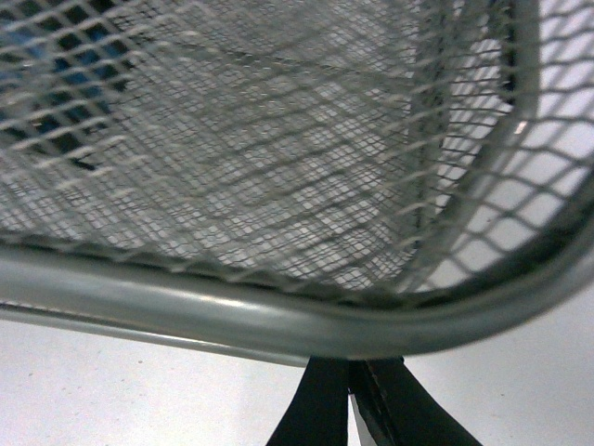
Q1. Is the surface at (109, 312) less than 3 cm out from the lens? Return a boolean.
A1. false

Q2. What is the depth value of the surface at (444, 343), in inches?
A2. Around 2.4 in.

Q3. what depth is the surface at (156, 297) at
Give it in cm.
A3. Depth: 5.9 cm.

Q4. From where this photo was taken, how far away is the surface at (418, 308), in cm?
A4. Depth: 6.2 cm.

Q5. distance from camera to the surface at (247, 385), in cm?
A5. Close to 18.0 cm.

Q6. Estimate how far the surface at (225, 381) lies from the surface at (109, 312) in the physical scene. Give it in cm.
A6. Around 13.5 cm.

